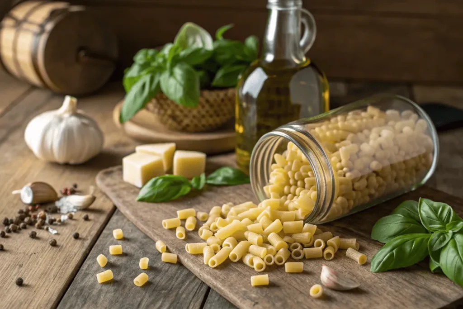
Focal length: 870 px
For this image, determine the depth of the pile of pasta.
a: 1265 millimeters b: 634 millimeters
=> b: 634 millimeters
What is the longest dimension of the pile of pasta?
a: 264 millimeters b: 151 millimeters
=> b: 151 millimeters
Give me the width of the glass jar at (x=346, y=158), please.
a: 81 millimeters b: 137 millimeters
=> a: 81 millimeters
